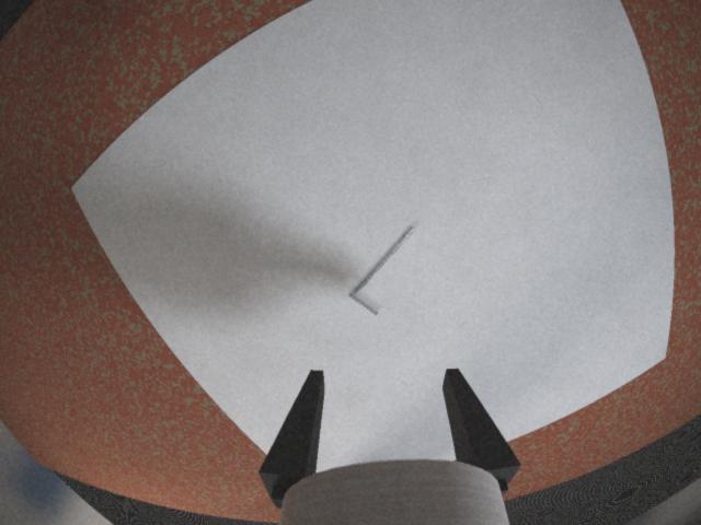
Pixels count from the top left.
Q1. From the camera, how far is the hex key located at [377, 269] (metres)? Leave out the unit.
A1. 0.230

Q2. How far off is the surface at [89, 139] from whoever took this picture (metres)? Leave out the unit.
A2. 0.204

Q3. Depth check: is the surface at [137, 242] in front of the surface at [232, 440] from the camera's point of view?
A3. yes

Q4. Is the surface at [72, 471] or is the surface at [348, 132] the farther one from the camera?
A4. surface at [72, 471]

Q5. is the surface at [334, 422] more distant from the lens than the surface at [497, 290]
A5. yes

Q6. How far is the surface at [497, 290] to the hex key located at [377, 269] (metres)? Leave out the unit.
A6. 0.094

